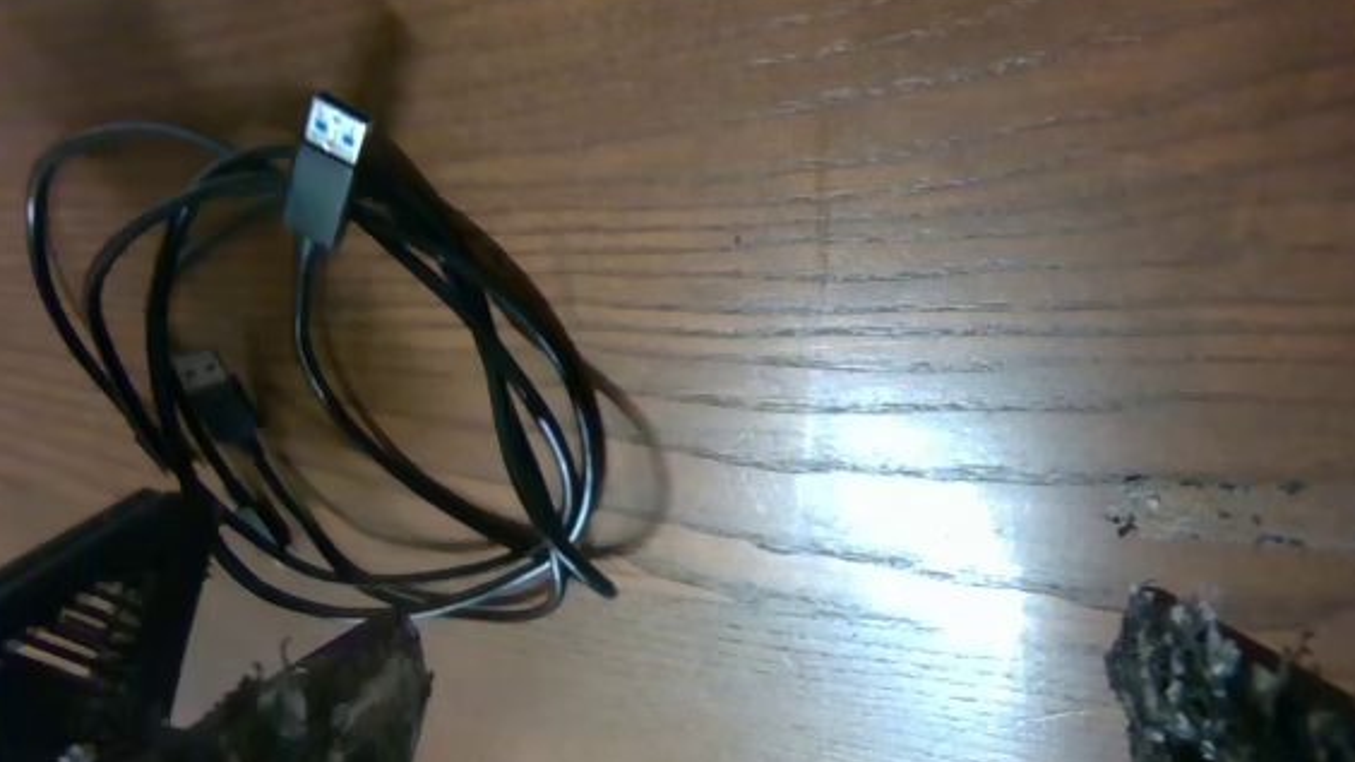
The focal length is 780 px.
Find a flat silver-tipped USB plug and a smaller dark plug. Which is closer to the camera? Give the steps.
Flat silver-tipped USB plug: at (335, 147), depth ≈ 18.1 cm
Smaller dark plug: at (207, 388), depth ≈ 26.6 cm
Depths: 18.1 < 26.6
Closer: flat silver-tipped USB plug
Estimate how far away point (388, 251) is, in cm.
21.5
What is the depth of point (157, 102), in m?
0.223
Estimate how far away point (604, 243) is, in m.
0.188
